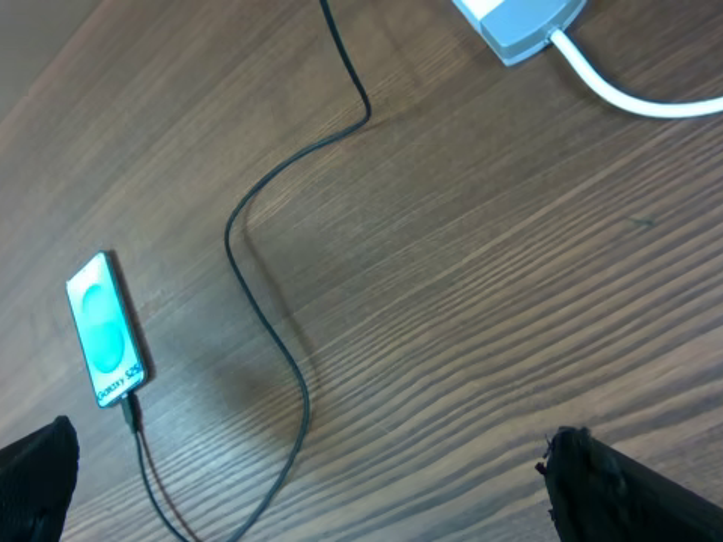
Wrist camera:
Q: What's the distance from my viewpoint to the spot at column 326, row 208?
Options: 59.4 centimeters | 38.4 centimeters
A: 38.4 centimeters
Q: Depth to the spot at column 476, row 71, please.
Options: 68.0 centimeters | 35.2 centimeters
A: 35.2 centimeters
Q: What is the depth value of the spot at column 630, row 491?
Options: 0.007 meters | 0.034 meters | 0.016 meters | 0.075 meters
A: 0.075 meters
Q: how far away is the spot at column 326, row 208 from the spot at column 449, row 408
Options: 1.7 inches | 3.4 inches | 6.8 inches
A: 6.8 inches
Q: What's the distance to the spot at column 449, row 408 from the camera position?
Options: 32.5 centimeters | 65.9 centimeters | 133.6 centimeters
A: 32.5 centimeters
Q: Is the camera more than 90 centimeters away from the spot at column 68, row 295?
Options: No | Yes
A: No
